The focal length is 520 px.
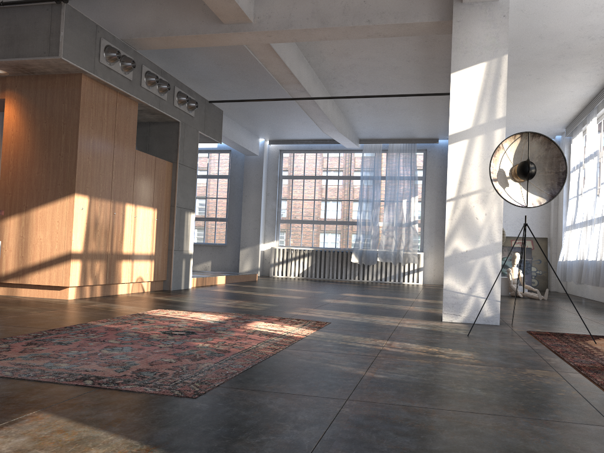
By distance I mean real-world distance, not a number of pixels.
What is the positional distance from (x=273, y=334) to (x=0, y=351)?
6.06ft

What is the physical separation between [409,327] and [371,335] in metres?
0.73

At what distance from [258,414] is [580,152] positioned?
1138 centimetres

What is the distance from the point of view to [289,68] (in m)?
7.94

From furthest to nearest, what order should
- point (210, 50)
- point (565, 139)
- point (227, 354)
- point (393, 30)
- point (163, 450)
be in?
point (565, 139) → point (210, 50) → point (393, 30) → point (227, 354) → point (163, 450)

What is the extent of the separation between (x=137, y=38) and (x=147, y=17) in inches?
11.5

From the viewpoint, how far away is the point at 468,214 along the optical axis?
5.59 meters

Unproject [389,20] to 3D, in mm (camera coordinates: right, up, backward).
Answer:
(747, 2516, -6040)

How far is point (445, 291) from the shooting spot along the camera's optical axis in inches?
221

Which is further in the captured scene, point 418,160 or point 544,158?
point 418,160

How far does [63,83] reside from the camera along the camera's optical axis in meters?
6.30

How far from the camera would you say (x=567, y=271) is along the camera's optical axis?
11372mm

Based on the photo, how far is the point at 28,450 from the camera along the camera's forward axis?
5.31ft

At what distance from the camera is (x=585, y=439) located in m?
1.94

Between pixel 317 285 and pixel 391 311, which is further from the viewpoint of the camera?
pixel 317 285

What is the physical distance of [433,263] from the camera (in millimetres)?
14361

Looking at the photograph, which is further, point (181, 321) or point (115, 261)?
point (115, 261)

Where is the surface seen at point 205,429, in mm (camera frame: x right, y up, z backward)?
(-428, -691, -1887)

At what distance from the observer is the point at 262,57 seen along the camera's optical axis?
7.59 metres

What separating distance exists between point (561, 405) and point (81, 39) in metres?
6.19

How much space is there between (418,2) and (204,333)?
14.5 ft

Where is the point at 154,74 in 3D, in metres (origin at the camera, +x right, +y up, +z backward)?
(-2.40, 2.32, -7.41)

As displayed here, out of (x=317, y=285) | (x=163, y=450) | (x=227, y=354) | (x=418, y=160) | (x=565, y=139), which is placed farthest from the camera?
(x=418, y=160)
